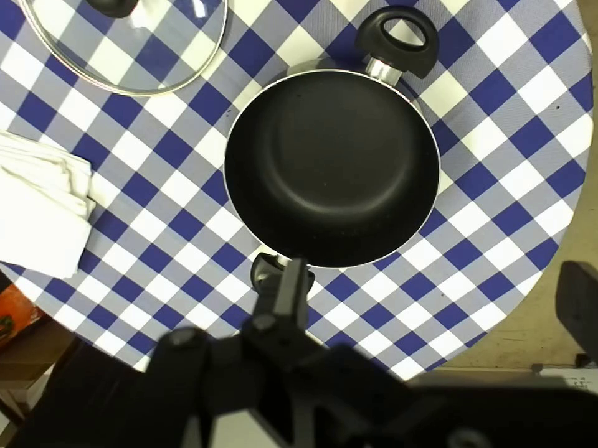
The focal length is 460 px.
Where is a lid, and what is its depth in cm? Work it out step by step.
Location: (137, 45)
Opposite edges: (48, 47), (217, 47)
Size in pixels = 217 - 48 = 169 px
Actual size ≈ 20.7 cm
Depth = focal length * actual size / size in pixels = 460 * 20.7 / 169 = 56.3 cm
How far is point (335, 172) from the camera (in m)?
0.61
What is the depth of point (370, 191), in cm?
62.4
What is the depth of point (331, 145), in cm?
59.5
